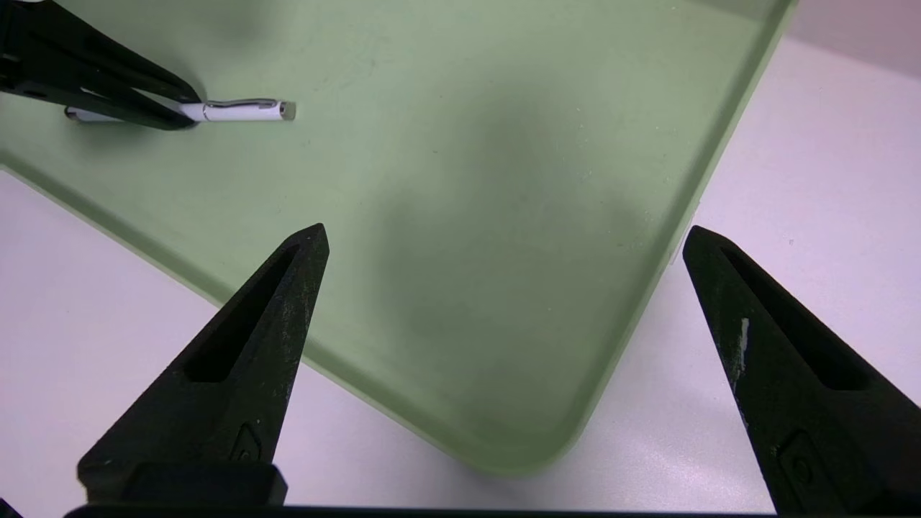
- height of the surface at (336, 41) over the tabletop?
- ~0 mm.
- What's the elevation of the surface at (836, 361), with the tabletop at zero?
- ~118 mm.
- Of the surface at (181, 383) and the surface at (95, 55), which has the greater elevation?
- The surface at (181, 383).
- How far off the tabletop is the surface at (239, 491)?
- ~151 mm.
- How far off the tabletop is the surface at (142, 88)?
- ~29 mm.
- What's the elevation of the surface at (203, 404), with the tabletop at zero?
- ~143 mm.
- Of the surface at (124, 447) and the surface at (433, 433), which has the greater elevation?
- The surface at (124, 447).
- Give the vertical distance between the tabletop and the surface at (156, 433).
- ~148 mm.
